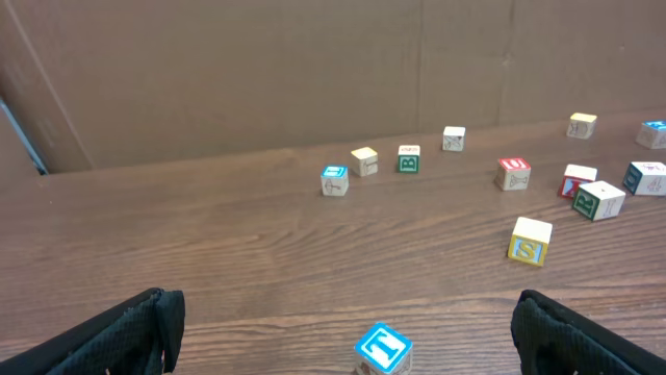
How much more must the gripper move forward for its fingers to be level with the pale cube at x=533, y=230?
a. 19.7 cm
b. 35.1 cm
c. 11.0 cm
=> a. 19.7 cm
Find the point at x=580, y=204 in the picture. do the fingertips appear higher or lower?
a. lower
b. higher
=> a. lower
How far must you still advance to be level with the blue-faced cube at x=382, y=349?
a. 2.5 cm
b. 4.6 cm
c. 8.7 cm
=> c. 8.7 cm
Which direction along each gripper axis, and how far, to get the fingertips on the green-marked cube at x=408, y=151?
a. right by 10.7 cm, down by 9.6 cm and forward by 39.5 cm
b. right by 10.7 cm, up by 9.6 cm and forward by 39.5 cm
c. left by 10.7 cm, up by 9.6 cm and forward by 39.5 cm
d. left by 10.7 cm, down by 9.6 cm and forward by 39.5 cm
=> a. right by 10.7 cm, down by 9.6 cm and forward by 39.5 cm
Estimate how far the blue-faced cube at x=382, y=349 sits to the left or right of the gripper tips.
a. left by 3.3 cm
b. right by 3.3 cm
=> b. right by 3.3 cm
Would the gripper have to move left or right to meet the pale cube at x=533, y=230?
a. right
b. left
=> a. right
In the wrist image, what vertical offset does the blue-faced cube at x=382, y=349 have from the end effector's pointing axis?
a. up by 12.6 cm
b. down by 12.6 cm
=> b. down by 12.6 cm
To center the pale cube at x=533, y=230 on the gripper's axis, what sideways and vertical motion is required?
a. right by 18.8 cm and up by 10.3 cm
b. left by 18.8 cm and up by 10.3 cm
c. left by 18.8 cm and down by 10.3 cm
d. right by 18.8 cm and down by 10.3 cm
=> d. right by 18.8 cm and down by 10.3 cm
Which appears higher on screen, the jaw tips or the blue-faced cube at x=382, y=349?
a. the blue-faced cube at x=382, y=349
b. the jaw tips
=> b. the jaw tips
